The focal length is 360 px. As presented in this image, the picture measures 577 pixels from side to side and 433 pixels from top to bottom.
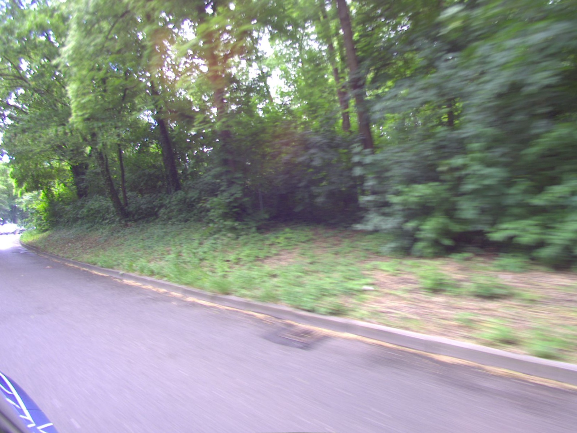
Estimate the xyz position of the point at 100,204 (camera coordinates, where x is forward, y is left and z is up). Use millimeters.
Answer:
(20588, 10565, 637)

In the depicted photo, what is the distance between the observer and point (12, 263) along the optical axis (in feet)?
45.0

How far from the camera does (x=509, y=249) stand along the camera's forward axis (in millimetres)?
6078

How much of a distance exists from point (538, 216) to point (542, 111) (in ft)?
4.93

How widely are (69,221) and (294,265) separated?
874 inches

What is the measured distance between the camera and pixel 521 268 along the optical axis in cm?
510

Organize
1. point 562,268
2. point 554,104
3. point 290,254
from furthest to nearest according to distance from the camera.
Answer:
point 290,254 → point 562,268 → point 554,104

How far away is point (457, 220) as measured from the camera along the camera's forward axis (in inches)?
249

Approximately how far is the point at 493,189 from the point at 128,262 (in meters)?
8.97

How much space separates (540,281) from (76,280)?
378 inches

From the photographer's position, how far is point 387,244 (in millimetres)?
7864

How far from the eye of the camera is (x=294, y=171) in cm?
1267

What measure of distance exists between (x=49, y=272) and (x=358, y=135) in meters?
9.64

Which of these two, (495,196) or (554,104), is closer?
(554,104)

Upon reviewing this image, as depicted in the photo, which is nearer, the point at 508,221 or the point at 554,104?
the point at 554,104

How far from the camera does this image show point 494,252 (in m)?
6.01

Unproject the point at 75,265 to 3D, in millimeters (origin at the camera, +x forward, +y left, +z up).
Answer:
(12076, 6970, -1550)

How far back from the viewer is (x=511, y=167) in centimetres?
605

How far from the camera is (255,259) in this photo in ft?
28.7

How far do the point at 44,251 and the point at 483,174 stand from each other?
18134 mm

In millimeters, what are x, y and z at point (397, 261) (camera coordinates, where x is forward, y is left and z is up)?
(6492, -1994, -792)

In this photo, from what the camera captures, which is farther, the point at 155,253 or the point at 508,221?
the point at 155,253

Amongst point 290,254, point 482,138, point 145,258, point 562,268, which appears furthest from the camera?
point 145,258
